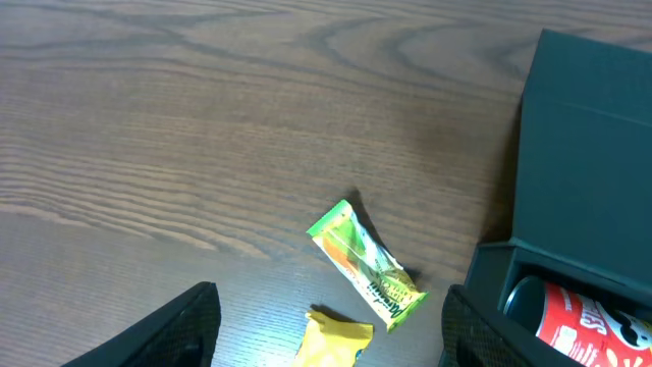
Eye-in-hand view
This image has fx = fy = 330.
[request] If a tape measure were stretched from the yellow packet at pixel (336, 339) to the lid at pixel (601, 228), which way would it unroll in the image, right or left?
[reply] right
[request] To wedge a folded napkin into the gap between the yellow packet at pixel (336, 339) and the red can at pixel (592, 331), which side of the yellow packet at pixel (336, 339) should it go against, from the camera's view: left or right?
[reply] right
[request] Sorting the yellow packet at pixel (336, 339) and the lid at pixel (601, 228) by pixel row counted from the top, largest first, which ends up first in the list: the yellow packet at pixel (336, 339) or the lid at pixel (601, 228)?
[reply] the yellow packet
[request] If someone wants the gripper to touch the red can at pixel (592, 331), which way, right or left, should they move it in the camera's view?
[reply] right
